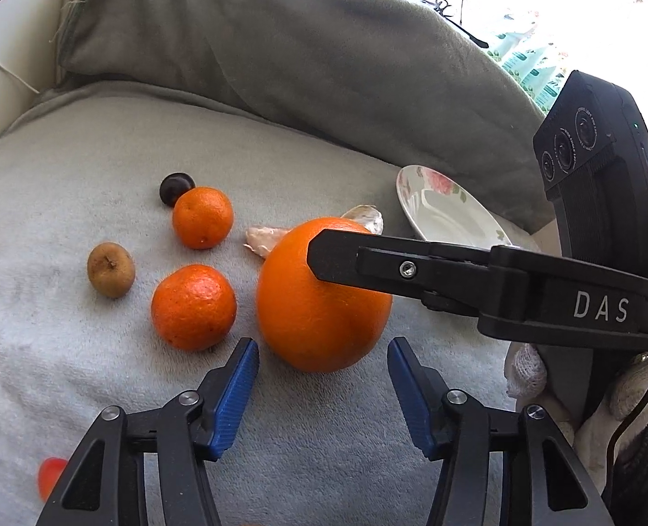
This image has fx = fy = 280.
Who's closer to the camera, point (200,426) or point (304,103)?
point (200,426)

How much is the distance from point (414,268) to point (207,213)? No need to be exact. Don't use digits.
eleven centimetres

What's the 3D distance point (172,417) to point (304,103)? No need to be exact. Don't use digits.
twenty-nine centimetres

Please verify whether the lens is less than 30 centimetres from point (207,213). (yes/no)
yes

Could you tell me how far apart point (177,57) and point (200,426) really are? No need to be exact. Don't use digits.
thirty-one centimetres

